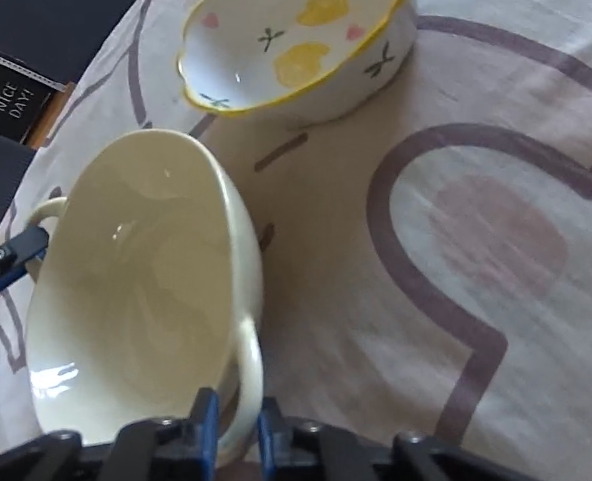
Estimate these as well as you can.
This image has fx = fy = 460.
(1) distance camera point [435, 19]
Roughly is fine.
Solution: 9 in.
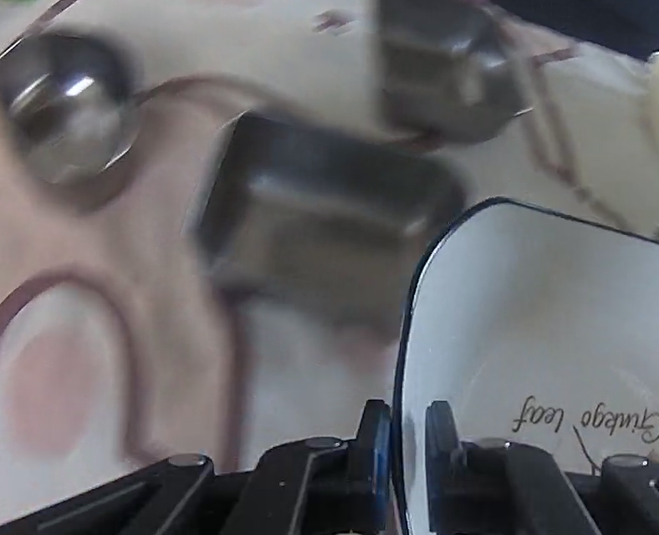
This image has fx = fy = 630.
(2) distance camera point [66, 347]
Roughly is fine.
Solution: 11 in.
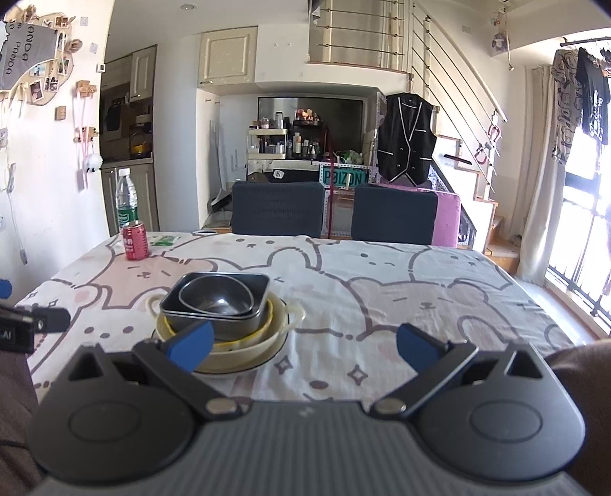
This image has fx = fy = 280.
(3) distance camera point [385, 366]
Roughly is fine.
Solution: 15 in.
